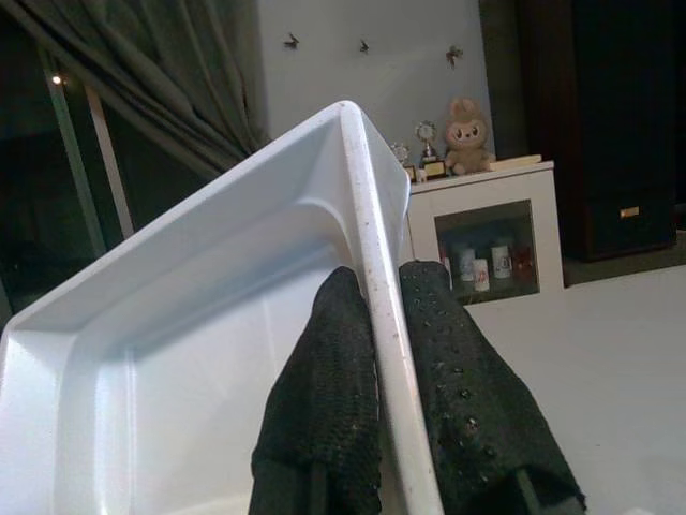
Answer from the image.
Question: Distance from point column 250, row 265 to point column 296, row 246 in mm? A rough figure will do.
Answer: 19

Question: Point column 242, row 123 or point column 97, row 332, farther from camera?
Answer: point column 242, row 123

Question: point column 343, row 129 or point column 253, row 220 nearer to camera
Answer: point column 343, row 129

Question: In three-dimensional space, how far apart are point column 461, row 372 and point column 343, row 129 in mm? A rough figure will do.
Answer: 60

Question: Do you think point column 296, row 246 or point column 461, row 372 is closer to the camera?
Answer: point column 461, row 372

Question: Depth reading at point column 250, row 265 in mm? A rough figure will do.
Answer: 145

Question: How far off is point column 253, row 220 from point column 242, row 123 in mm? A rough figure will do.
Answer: 1189

